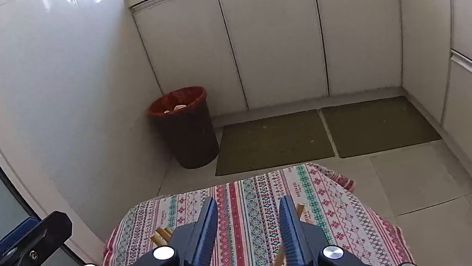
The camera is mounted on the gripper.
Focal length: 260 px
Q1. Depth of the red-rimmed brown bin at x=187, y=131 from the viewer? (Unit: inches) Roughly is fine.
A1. approximately 40 in

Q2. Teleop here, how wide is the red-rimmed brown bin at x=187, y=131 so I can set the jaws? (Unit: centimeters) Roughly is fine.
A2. approximately 22 cm

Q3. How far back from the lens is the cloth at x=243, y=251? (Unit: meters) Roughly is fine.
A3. approximately 0.45 m

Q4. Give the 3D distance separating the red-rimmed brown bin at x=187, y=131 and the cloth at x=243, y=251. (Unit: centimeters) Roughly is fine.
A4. approximately 66 cm

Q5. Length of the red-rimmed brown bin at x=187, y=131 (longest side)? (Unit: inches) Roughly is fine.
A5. approximately 15 in

